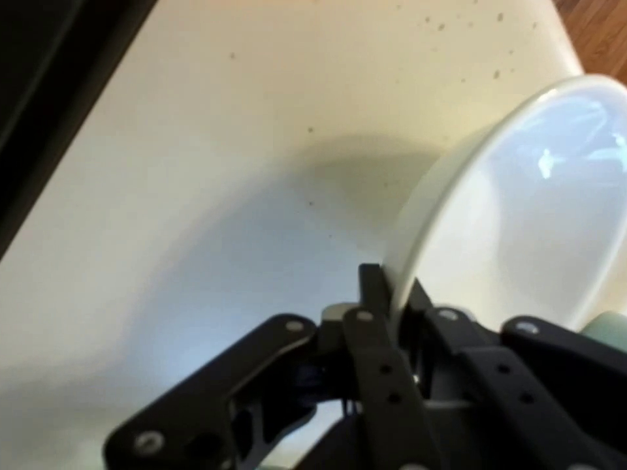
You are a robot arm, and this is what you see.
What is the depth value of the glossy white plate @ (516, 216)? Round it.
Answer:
21 cm
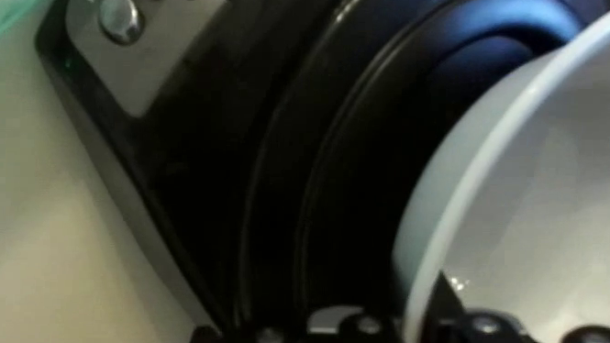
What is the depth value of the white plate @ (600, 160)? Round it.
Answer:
21 cm
